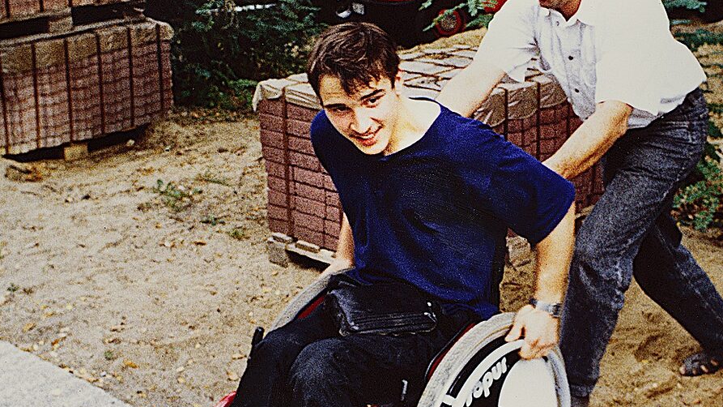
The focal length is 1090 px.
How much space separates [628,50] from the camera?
356cm

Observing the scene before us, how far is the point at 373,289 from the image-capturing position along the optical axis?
115 inches

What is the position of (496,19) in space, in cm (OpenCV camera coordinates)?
(49, -67, 392)

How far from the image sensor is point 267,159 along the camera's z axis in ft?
18.5

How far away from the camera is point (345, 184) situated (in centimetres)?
300

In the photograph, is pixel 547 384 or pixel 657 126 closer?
pixel 547 384

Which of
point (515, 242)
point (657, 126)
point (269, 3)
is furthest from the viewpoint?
point (269, 3)

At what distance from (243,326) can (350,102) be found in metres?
2.48

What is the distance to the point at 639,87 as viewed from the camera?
11.5ft

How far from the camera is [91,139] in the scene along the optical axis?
314 inches

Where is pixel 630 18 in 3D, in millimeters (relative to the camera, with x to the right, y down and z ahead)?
(892, -614, 3597)

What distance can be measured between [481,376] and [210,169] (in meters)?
5.18

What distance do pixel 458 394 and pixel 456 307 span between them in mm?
315

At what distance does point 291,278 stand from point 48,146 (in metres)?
2.88

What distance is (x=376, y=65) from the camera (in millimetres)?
2725

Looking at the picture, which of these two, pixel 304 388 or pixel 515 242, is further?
pixel 515 242

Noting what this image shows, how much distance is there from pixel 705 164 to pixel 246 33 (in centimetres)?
502

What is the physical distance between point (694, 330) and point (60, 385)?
255cm

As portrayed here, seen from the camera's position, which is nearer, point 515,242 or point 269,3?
point 515,242

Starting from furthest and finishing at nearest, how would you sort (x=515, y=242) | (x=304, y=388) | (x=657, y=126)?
1. (x=515, y=242)
2. (x=657, y=126)
3. (x=304, y=388)

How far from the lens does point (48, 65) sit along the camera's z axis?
7404 millimetres

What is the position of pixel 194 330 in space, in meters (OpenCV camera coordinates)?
(-0.76, 0.58, 4.98)

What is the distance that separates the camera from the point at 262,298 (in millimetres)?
5325
